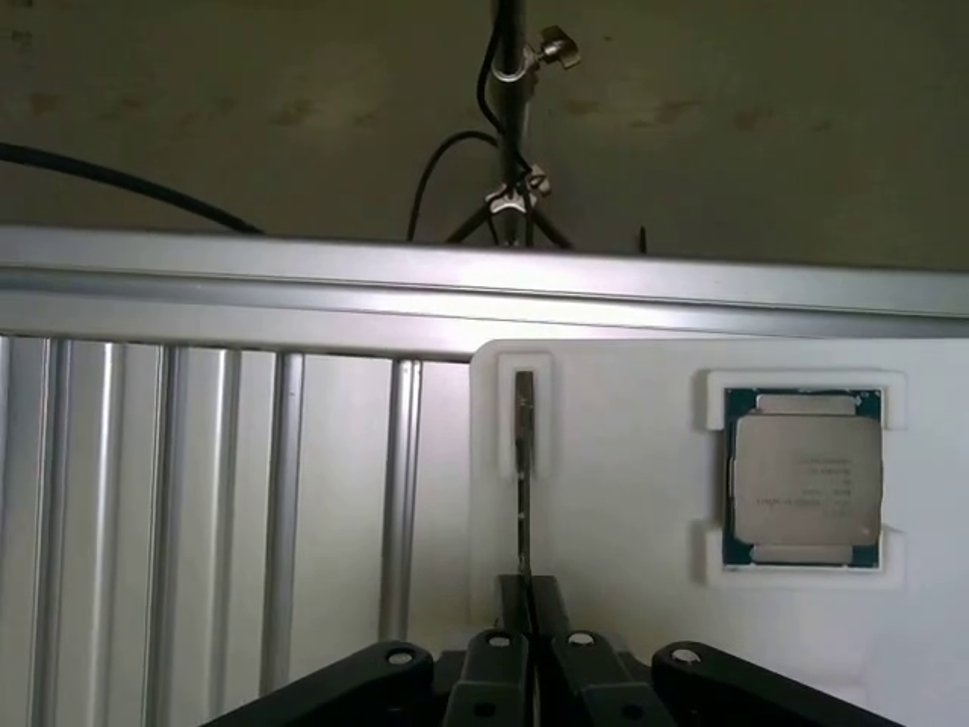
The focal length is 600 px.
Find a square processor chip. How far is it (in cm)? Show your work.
Location: (803, 447)
Edges: (802, 565), (804, 390)
Size in pixels = √((804 - 802)² + (565 - 390)²) = 175 px
Real size ≈ 5.1 cm
Depth = focal length · real size / size in pixels = 600 · 5.1 / 175 = 17.5 cm
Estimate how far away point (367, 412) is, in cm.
19.9
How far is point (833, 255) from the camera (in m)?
1.024
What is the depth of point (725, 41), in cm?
105.5
